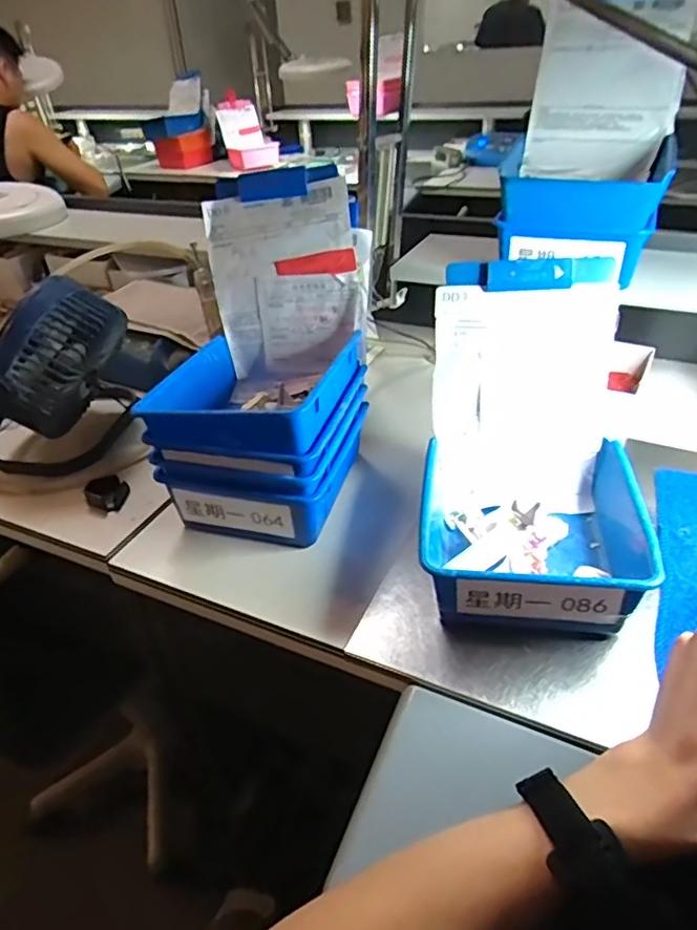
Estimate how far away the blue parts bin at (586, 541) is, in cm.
48.2
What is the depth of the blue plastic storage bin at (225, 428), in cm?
53.9
